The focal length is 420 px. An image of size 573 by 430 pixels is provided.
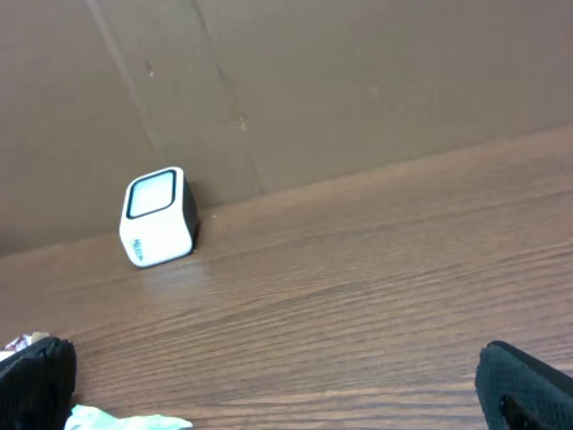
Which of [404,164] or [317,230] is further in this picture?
[404,164]

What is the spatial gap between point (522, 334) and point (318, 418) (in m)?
0.155

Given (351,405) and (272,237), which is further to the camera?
(272,237)

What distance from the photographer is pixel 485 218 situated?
430 mm

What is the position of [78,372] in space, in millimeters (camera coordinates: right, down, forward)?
(-206, 156, 415)

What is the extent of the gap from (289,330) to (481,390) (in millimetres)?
290

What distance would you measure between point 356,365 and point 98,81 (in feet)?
1.753

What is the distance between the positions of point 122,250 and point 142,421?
379mm

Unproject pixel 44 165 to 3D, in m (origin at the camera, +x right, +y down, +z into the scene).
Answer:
(-0.405, -0.083, 0.693)

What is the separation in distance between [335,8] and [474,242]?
12.88 inches

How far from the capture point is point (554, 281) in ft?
1.090

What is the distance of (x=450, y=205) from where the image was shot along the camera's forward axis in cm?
47.1

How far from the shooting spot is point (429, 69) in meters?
0.540

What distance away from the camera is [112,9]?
55.2cm

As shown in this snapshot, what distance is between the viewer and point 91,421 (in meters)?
0.314

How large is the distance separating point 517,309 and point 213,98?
45.9 cm

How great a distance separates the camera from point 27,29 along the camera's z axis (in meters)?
0.580

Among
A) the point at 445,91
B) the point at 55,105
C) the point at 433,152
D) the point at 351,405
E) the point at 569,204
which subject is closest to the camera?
the point at 351,405

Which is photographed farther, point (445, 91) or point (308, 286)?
point (445, 91)

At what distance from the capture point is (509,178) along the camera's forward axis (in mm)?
482

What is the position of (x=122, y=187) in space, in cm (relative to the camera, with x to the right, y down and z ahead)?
(-27.2, -4.5, 69.4)

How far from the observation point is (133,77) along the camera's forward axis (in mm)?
596

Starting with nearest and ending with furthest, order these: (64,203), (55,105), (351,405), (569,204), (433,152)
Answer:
(351,405) < (569,204) < (433,152) < (55,105) < (64,203)
